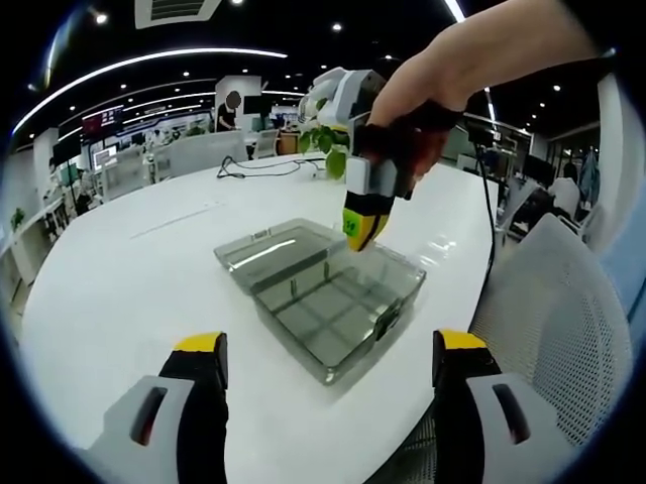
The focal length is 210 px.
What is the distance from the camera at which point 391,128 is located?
150mm

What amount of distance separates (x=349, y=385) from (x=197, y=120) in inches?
233.06

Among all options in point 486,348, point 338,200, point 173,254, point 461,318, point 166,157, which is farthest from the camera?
point 166,157

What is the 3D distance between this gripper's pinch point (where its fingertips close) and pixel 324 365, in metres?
0.032

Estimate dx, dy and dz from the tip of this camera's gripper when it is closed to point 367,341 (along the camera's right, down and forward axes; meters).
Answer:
(0.027, 0.021, 0.037)

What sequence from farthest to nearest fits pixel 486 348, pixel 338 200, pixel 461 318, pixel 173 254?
pixel 338 200 > pixel 173 254 > pixel 461 318 > pixel 486 348

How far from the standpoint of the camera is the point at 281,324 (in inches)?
6.34

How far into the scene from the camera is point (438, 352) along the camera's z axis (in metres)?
0.085

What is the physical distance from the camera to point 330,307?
9.31 inches

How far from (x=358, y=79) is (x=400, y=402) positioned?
0.287m

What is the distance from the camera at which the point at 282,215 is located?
0.451 m

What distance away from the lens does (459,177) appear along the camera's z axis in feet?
3.639

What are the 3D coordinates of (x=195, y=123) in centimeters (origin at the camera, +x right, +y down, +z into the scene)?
(-330.6, -291.1, 393.4)

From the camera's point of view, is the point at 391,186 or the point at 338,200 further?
the point at 338,200

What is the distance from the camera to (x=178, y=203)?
51.5 centimetres

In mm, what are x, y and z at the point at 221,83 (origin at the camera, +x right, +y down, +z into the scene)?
(-2612, -3851, 3647)

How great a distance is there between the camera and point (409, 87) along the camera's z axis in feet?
0.398

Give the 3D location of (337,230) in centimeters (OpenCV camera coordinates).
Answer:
(1.7, -1.9, 40.2)

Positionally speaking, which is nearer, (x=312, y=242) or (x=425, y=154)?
(x=425, y=154)

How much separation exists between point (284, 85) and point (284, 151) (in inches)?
105.91

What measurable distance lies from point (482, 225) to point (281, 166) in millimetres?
829

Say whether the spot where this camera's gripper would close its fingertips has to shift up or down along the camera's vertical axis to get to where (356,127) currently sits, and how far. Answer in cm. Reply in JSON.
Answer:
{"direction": "up", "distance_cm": 15.3}

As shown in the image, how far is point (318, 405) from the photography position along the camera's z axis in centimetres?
13.6

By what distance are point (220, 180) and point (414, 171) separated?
0.737 meters

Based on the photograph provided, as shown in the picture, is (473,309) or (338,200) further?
(338,200)

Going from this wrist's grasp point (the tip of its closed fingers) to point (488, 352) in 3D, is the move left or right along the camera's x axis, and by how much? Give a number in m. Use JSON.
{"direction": "right", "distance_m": 0.073}

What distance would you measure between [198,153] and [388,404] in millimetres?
1273
